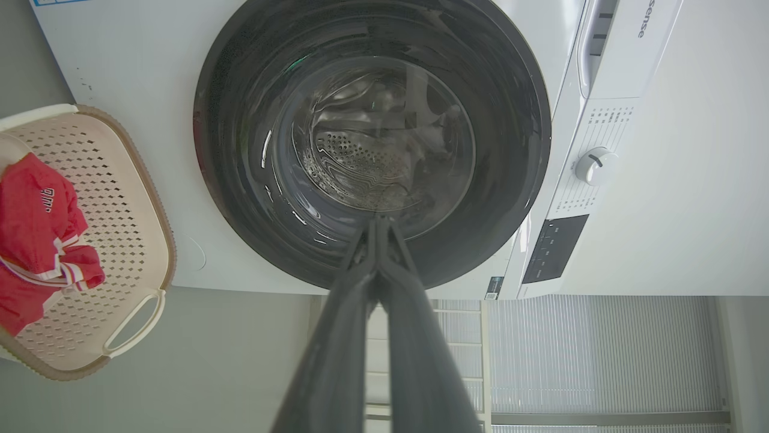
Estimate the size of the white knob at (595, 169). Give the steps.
Real size ~ 5.7 cm
Opposite edges: (588, 183), (606, 148)
Size in the image = sqrt((606 - 588)**2 + (183 - 148)**2) = 39 px
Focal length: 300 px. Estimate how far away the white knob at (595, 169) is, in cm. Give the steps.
Depth = focal length * real size / size in the image = 300 * 5.7 / 39 = 43.8 cm
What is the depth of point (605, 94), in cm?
39.4
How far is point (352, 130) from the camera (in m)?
0.488
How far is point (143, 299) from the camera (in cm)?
45.2
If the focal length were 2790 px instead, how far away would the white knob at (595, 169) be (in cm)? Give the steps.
Depth = focal length * real size / size in the image = 2790 * 5.7 / 39 = 407.8 cm
